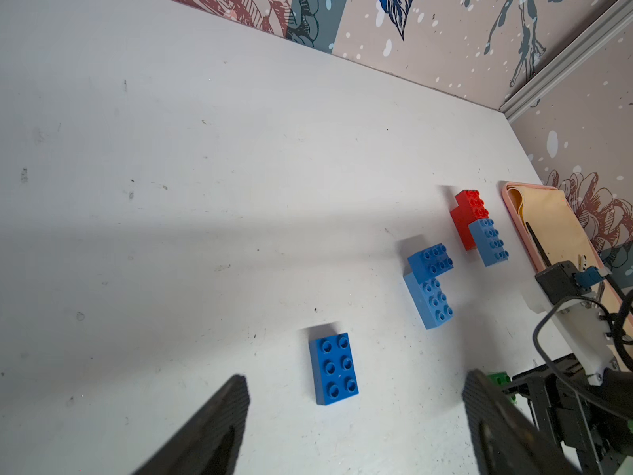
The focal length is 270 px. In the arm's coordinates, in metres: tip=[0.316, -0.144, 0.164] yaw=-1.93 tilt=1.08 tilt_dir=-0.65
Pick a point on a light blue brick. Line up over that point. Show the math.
Light blue brick: at (482, 230)
Where the gripper would land: (261, 393)
Gap right in the image ≈ 0.272 m
Gap up in the image ≈ 0.195 m
Image right, in the arm's axes = (cos(yaw), sin(yaw)) = (cos(-1.93), sin(-1.93)) = (-0.352, -0.936)
Image up, in the arm's axes = (-sin(yaw), cos(yaw)) = (0.936, -0.352)
Move = gap right × image right + gap up × image up = 0.272 × (-0.352, -0.936) + 0.195 × (0.936, -0.352) = (0.087, -0.323) m
New position = tip + move = (0.316, -0.144) + (0.087, -0.323) = (0.403, -0.467) m
Distance to move = √(0.087² + (-0.323)²) = 0.335 m
Lined up already (within 0.02 m)? 0.335 ≥ 0.02, so no
